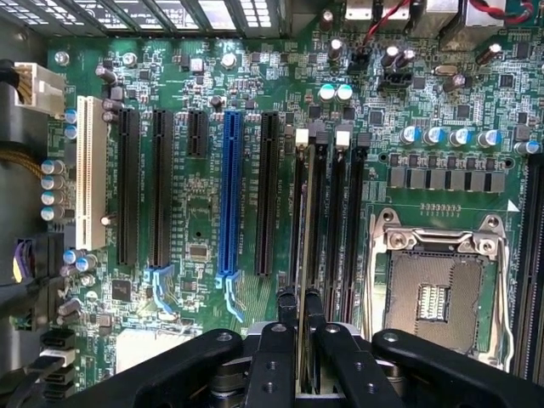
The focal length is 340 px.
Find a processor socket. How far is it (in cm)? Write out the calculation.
Location: (439, 293)
Opposite edges: (364, 283), (507, 291)
Size in the image = sqrt((507 - 364)^2 + (291 - 283)^2) = 143 px
Physical size ≈ 7.5 cm
Depth = focal length * physical size / size in the image = 340 * 7.5 / 143 = 17.8 cm
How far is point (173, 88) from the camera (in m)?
0.192
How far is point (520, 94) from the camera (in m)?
0.175
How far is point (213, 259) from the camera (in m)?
0.197
